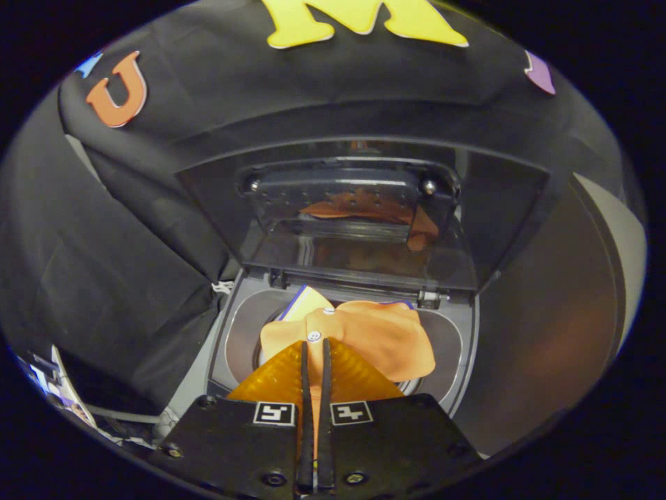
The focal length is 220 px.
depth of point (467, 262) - 21cm.
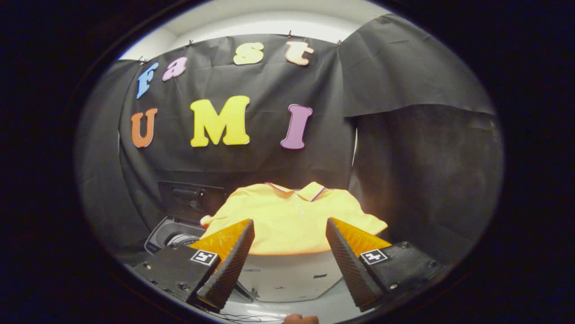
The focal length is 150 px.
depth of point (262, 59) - 65cm.
